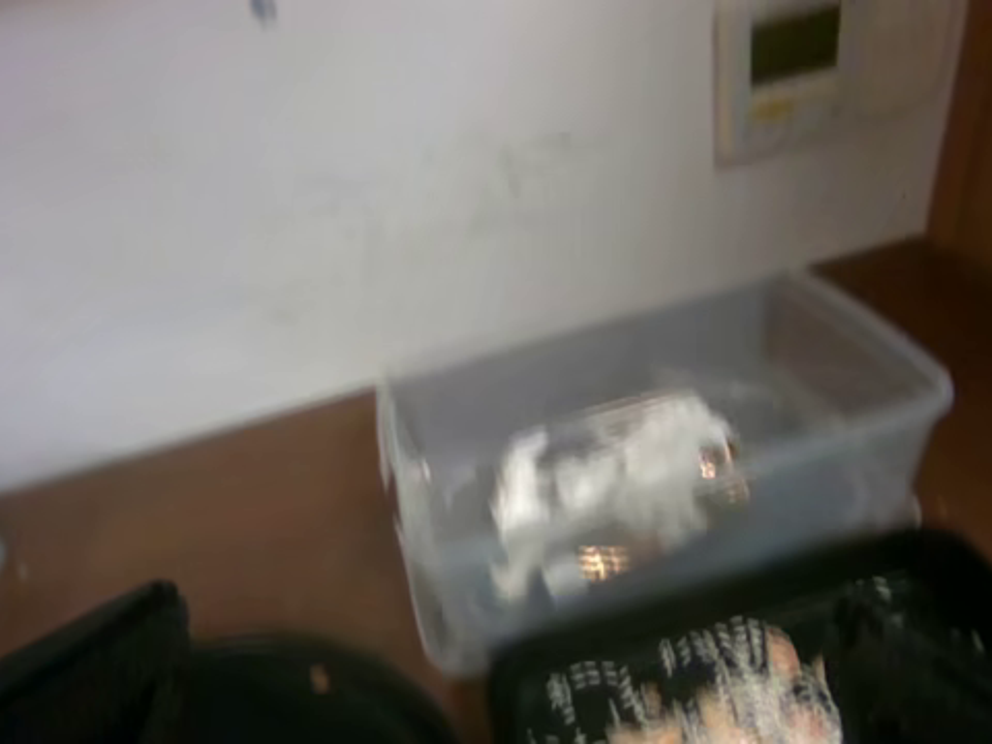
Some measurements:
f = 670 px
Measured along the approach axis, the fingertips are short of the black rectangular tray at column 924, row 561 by 22.9 centimetres.
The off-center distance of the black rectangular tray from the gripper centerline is 23.9 centimetres to the right.
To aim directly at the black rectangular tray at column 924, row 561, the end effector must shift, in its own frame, down.
